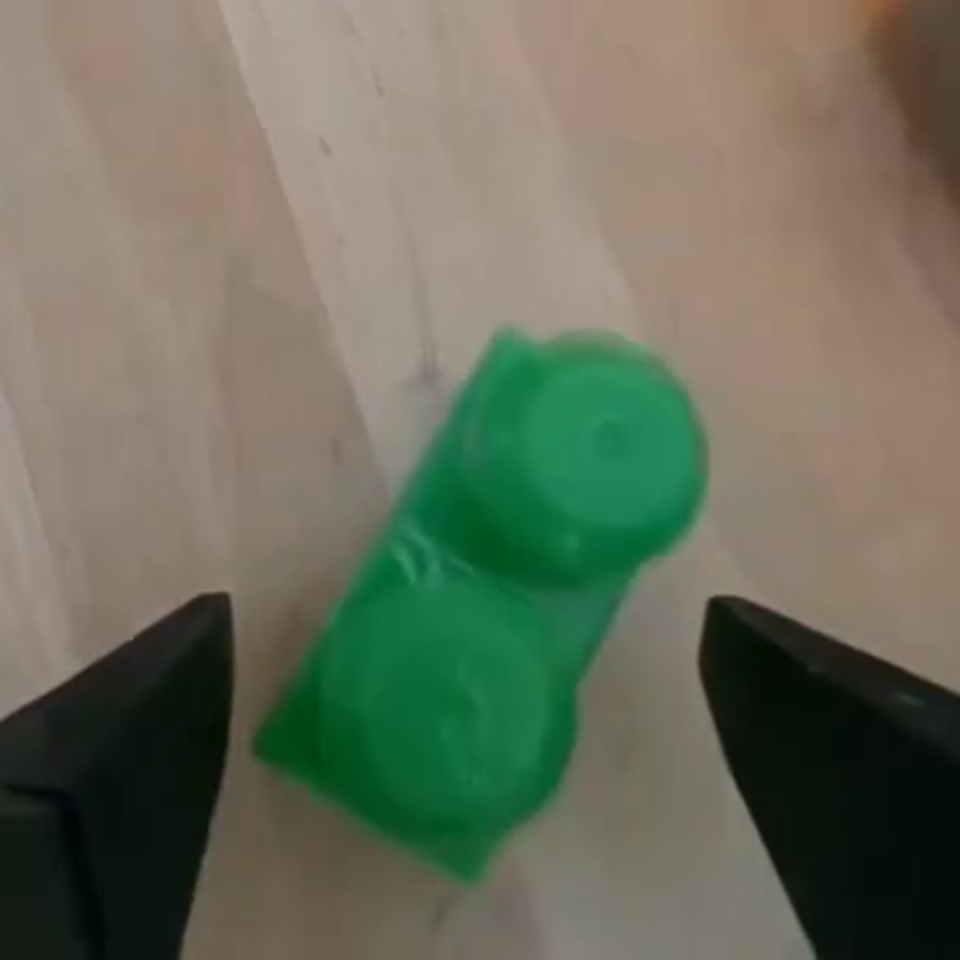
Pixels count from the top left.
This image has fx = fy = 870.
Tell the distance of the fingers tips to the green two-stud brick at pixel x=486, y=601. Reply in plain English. 2.2 centimeters away.
